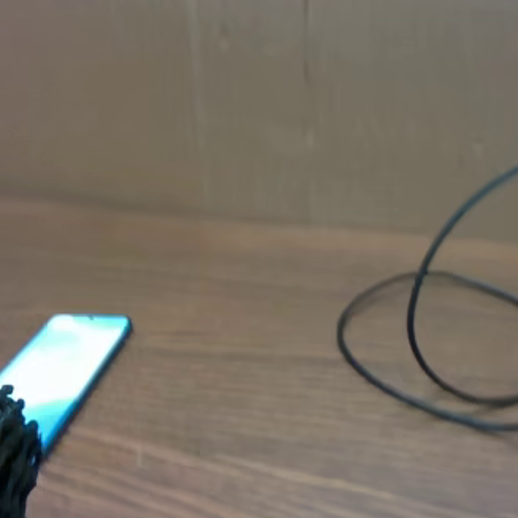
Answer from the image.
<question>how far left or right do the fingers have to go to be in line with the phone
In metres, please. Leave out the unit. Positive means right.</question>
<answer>-0.185</answer>
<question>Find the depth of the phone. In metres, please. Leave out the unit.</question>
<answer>0.390</answer>
